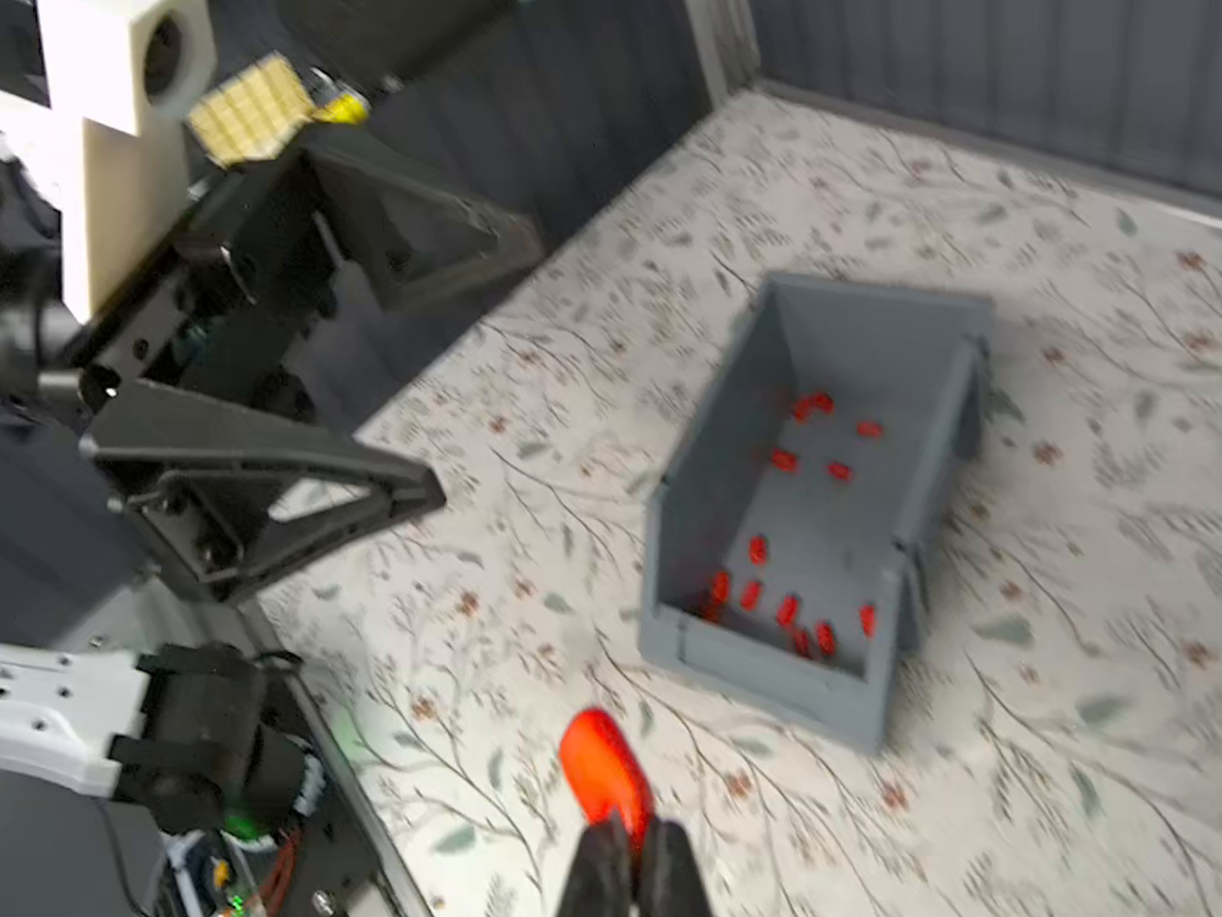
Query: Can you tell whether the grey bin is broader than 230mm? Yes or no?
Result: no
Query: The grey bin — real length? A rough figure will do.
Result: 259mm
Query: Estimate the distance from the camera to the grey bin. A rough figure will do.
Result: 567mm
